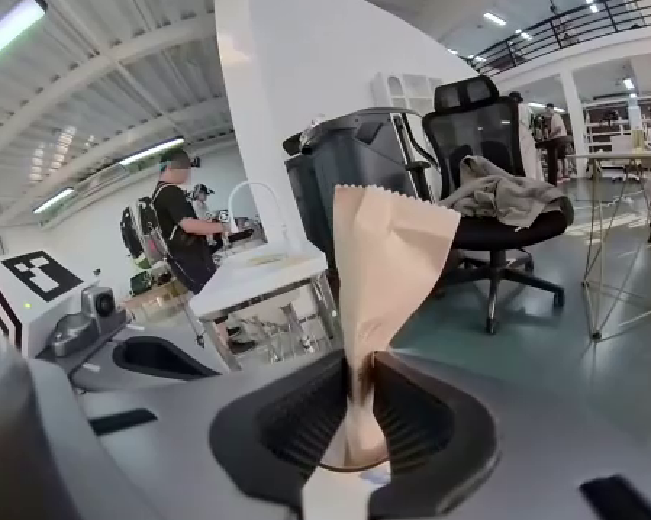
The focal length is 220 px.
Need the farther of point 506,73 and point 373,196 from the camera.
point 506,73
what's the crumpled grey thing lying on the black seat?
a piece of clothing or cloth
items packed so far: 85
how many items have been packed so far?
85 items
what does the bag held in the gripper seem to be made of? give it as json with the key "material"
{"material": "paper"}
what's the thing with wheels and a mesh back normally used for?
it's normally used for sitting on, like at a desk.
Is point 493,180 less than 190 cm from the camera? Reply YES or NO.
YES
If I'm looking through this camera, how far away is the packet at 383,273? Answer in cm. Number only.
8.8
